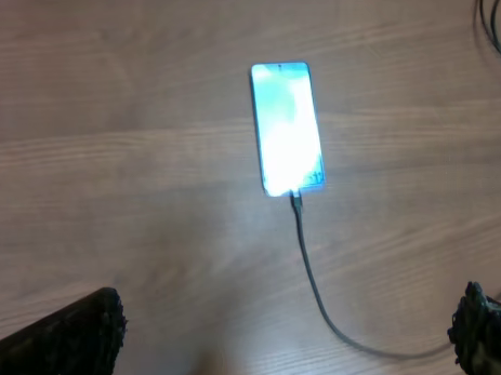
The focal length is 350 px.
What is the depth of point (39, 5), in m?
0.401
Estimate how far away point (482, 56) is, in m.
0.507
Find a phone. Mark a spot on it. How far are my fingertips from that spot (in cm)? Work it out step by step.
Where the fingertips would meet: at (291, 308), depth ≈ 9.5 cm
Phone: at (292, 173), depth ≈ 43.0 cm
Forward = object depth - fingertip depth = 43.0 - 9.5 = 33.5 cm
Right of the fingertips ≈ -0.2 cm
Down from the fingertips ≈ -4.7 cm
Total distance = √(forward² + right² + down²) = √(33.5² + (-0.2)² + (-4.7)²) = 33.8 cm
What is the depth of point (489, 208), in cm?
48.8
